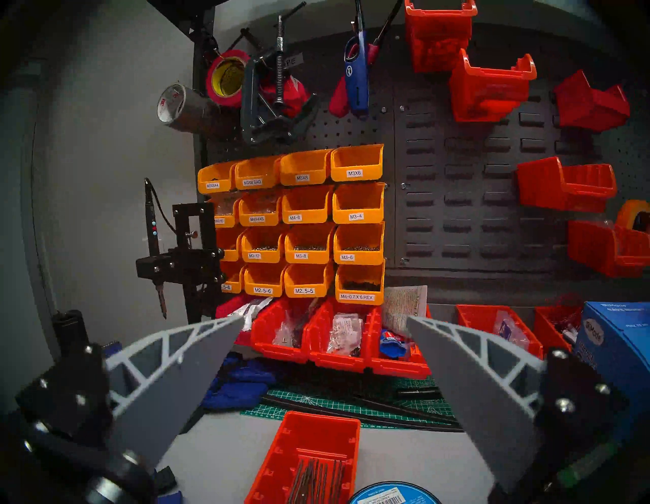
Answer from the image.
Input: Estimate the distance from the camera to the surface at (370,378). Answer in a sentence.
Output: The camera sees the surface at (370,378) at a depth of 0.480 meters.
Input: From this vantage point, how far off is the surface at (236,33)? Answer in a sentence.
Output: The camera is separated from the surface at (236,33) by 0.623 meters.
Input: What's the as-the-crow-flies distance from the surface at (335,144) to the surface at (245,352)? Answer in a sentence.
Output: A string stretched from the surface at (335,144) to the surface at (245,352) would measure 0.489 meters.
